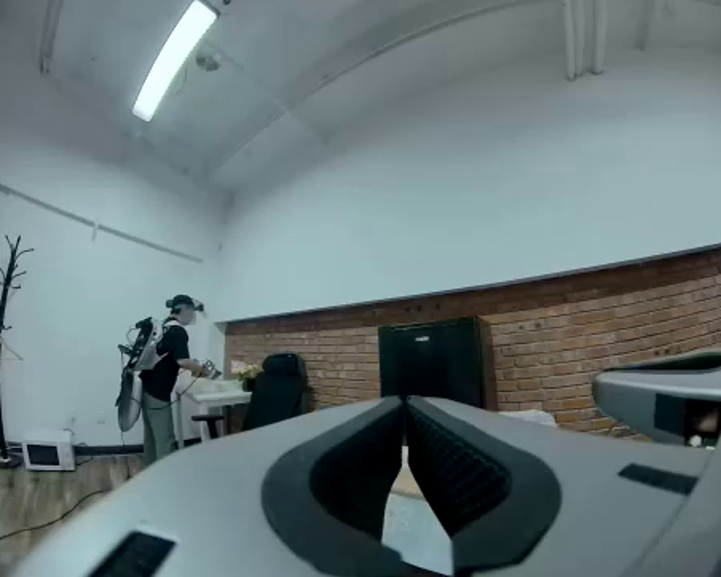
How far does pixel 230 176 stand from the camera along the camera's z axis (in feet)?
9.136

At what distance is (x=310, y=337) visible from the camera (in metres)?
1.907

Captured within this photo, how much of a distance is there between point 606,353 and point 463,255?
0.899 meters

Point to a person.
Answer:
(168,368)

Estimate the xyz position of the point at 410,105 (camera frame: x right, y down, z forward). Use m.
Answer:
(0.360, -1.480, 1.622)

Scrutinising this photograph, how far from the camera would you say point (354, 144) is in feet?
6.198

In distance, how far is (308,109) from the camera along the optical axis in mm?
1892

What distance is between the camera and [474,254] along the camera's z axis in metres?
1.153

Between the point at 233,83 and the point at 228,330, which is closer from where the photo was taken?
the point at 233,83

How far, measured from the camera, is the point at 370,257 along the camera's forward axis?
1.543 m

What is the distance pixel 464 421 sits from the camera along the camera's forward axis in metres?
0.079

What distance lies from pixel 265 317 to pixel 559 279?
7.690 ft

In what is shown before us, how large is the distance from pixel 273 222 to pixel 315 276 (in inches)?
36.90

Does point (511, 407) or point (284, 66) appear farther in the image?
point (284, 66)

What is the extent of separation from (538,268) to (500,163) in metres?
0.668

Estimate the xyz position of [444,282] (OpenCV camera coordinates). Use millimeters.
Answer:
(443, -28, 1225)

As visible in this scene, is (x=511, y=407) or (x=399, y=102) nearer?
(x=511, y=407)

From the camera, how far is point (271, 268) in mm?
2184
